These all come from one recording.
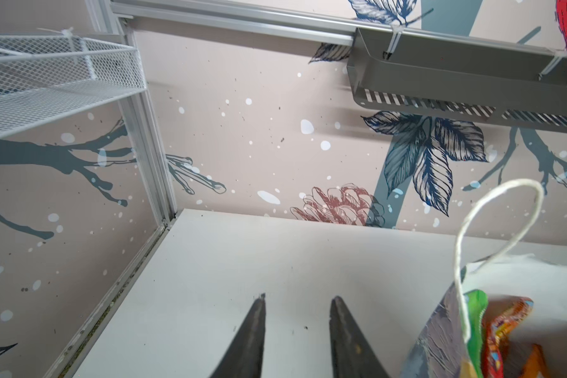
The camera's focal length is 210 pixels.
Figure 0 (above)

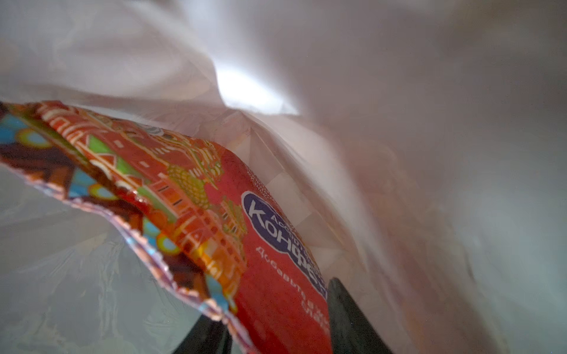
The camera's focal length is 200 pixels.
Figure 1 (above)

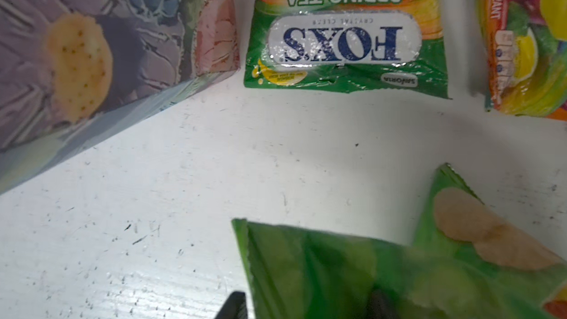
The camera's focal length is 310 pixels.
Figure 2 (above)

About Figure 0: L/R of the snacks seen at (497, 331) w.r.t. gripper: Right
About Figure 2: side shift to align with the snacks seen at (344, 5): Right by 0.9 in
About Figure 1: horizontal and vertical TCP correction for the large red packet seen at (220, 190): Left by 1.2 in, then up by 1.5 in
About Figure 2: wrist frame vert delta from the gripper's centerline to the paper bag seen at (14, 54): Up by 2.9 in
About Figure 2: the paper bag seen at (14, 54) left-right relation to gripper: Left
